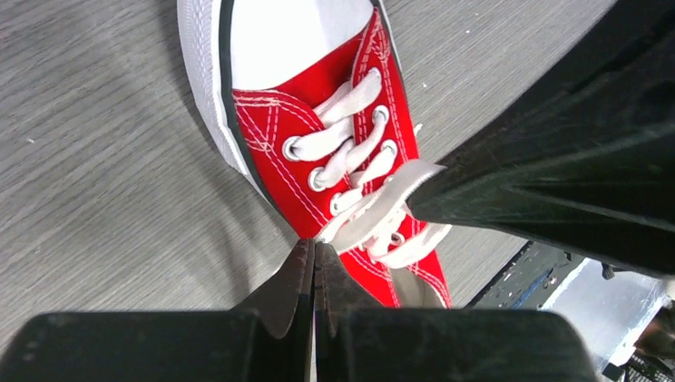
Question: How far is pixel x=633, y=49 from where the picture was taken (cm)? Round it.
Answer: 8 cm

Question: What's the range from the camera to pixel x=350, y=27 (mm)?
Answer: 146 mm

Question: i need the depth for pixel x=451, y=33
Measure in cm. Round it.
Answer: 24 cm

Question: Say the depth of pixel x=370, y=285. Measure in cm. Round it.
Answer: 19 cm

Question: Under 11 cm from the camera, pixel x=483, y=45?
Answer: nope

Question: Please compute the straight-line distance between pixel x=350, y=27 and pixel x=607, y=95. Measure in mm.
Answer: 89 mm

